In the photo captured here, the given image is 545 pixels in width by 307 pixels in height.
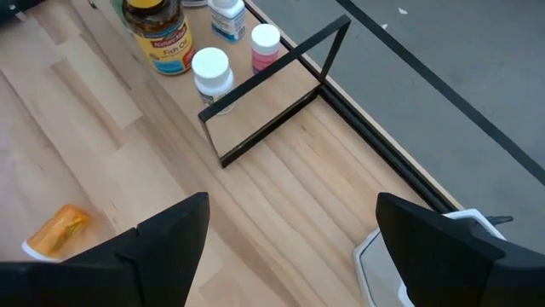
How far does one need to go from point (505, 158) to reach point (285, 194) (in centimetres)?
155.0

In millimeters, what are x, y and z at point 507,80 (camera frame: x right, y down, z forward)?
(1360, -429, 1567)

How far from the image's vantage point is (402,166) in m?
0.434

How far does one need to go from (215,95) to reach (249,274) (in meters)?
0.251

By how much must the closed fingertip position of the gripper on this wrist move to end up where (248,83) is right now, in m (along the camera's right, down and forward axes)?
(-0.032, -0.090, 0.163)

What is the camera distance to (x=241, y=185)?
428mm

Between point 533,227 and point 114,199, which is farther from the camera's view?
point 533,227

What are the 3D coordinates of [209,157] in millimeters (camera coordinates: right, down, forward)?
(-96, 3, 439)

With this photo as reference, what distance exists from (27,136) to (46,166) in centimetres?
6.4

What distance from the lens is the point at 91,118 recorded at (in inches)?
17.60

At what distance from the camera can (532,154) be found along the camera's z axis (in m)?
1.431

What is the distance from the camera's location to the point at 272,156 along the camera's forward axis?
1.464 ft

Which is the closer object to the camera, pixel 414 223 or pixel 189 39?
pixel 414 223

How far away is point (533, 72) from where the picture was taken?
1593 mm

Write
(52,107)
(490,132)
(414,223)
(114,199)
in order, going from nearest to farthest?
(414,223) < (114,199) < (52,107) < (490,132)

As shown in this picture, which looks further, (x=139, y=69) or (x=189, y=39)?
(x=139, y=69)

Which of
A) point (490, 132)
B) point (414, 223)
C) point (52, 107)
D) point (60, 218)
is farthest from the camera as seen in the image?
point (490, 132)

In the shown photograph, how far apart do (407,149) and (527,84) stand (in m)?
0.878

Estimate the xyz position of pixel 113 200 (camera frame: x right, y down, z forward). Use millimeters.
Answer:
(-233, 67, 409)

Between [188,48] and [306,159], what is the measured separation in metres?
0.243

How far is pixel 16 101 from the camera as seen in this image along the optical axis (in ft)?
1.469

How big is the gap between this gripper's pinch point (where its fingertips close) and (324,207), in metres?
0.331

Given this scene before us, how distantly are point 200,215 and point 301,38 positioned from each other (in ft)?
5.322

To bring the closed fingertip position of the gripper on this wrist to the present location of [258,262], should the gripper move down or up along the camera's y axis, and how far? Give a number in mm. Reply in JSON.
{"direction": "down", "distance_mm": 134}

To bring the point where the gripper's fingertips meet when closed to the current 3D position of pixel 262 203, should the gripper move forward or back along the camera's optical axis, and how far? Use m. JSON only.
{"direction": "forward", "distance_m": 0.313}

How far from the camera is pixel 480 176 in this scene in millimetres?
1377

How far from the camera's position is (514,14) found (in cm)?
171.8
